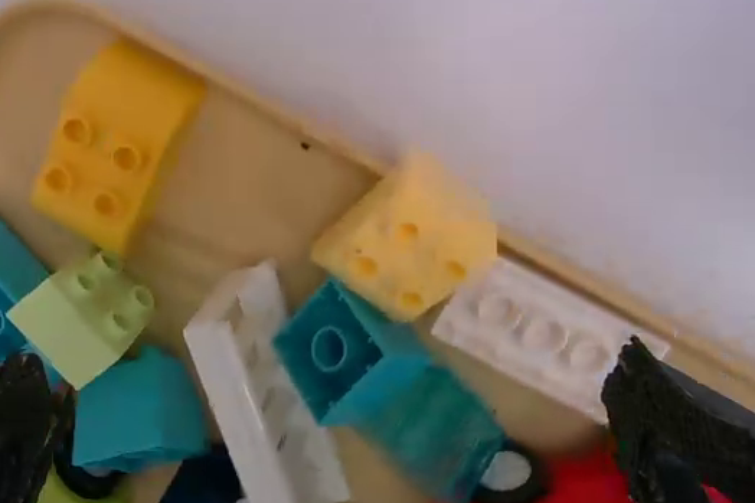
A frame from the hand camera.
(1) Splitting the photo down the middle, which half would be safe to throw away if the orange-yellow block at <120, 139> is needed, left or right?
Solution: right
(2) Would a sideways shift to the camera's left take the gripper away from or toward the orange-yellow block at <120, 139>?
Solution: toward
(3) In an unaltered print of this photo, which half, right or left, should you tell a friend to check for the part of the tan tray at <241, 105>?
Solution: left
